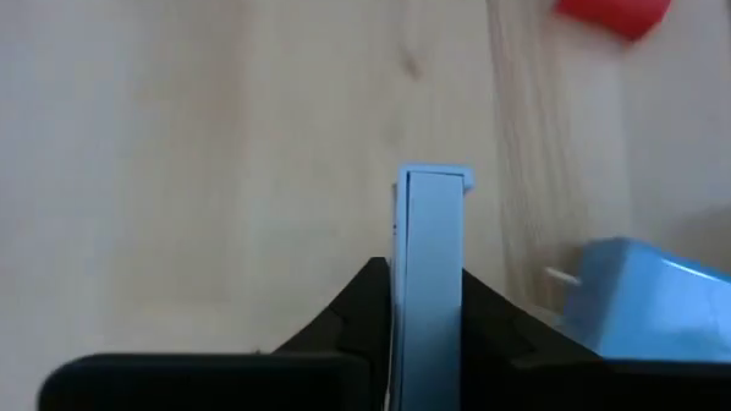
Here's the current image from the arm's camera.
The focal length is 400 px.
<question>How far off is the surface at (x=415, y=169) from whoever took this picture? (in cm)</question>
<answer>8.2</answer>
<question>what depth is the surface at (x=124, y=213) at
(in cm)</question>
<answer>14.4</answer>
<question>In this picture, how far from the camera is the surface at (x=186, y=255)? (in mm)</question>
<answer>141</answer>
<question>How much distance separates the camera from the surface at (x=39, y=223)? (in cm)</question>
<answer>14.5</answer>
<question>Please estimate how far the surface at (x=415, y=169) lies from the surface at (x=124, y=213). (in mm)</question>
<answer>117</answer>
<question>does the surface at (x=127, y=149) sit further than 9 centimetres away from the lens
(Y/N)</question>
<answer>Y.</answer>
